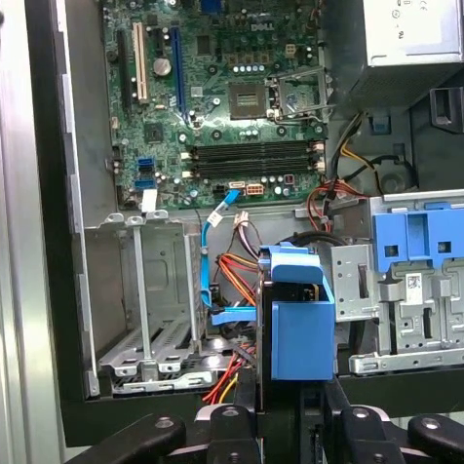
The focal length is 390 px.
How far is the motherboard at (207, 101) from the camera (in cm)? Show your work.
True size ≈ 24.6 cm
Edge pixels: (110, 105), (327, 97)
Apparent size = √((327 − 110)² + (105 − 97)²) = 217 px
Depth = focal length × true size ÷ apparent size = 390 × 24.6 ÷ 217 = 44.2 cm
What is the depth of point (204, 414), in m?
0.115
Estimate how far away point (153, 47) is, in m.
0.433
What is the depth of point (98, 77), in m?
0.419
